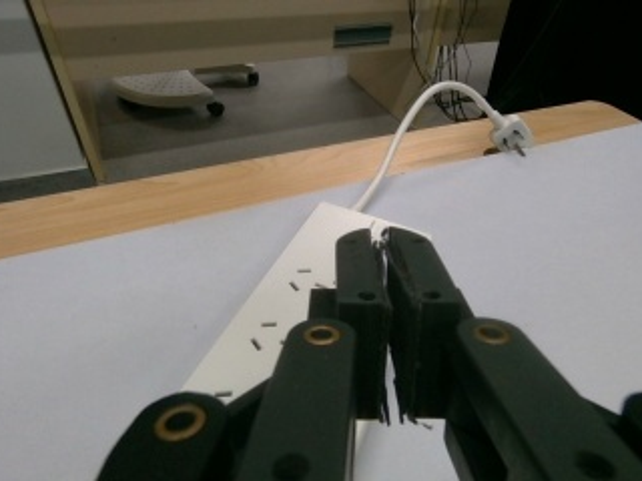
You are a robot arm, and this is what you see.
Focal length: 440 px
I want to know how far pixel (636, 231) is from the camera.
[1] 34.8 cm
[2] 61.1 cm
1
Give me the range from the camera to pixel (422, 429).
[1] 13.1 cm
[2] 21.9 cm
2
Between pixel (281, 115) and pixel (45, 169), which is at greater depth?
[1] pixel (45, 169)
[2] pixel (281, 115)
2
